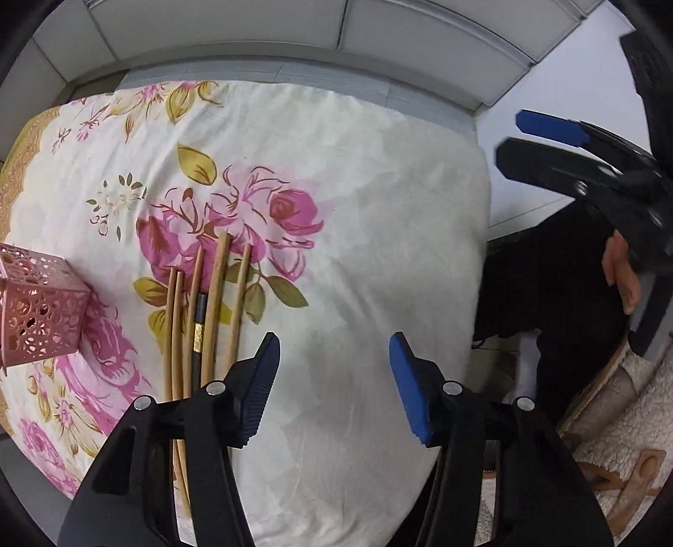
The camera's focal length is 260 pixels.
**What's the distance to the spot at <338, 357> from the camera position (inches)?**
Approximately 6.8 in.

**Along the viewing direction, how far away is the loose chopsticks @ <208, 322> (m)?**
Approximately 0.160 m.

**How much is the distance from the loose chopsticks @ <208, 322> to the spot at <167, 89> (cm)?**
Approximately 23.7 cm.

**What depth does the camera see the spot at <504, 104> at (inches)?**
Approximately 17.6 in.

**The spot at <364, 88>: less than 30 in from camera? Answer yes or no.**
Yes.

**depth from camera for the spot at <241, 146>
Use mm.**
Approximately 175 mm.

